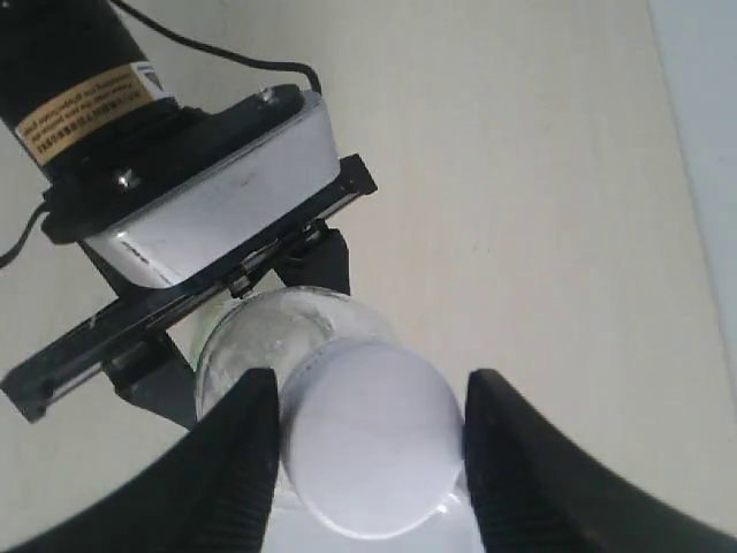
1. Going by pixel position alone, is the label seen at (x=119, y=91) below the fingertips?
No
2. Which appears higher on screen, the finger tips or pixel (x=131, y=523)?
The finger tips
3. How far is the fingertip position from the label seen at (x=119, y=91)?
About 14.5 centimeters
